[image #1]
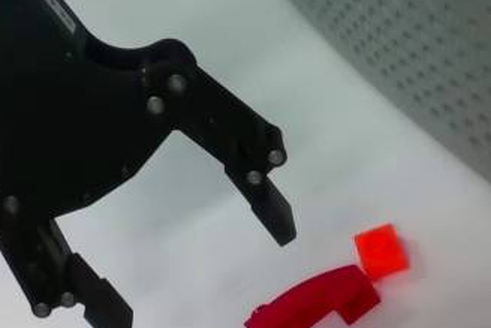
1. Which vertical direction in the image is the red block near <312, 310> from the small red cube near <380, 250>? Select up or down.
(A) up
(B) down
B
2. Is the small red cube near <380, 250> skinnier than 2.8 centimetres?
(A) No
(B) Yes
B
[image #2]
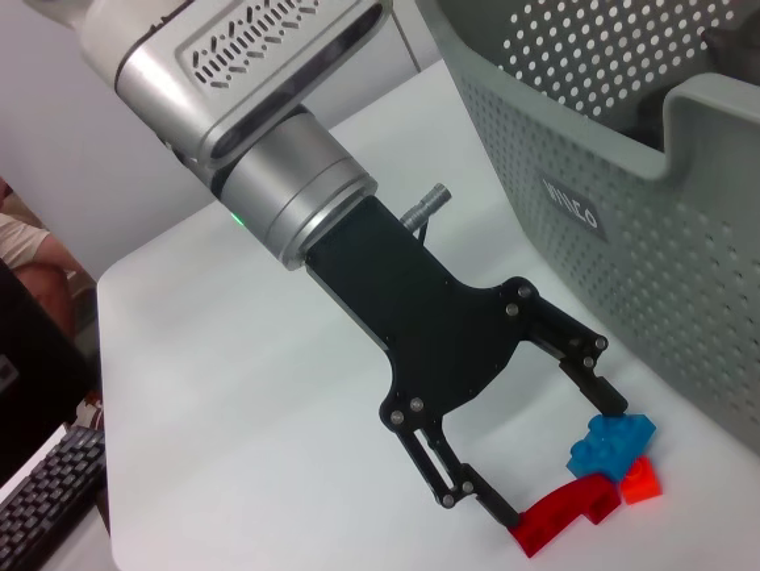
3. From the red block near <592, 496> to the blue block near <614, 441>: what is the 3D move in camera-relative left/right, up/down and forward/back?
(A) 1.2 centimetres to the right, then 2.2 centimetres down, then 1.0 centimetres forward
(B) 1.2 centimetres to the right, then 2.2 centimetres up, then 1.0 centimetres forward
B
